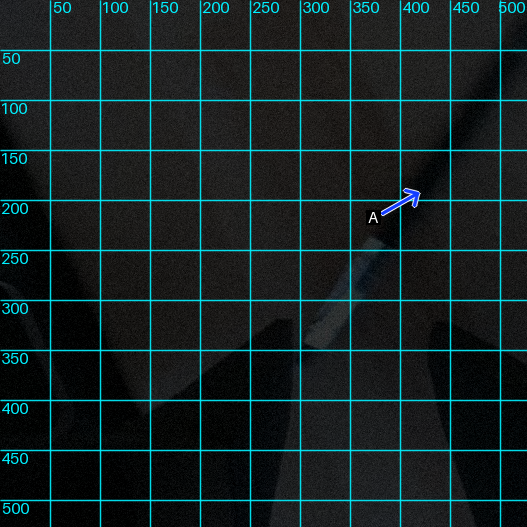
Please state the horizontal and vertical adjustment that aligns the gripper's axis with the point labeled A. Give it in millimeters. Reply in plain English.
For the TCP to aim directly at the point labeled A, the required in-plane correction is 9 mm to the right and 34 mm up.
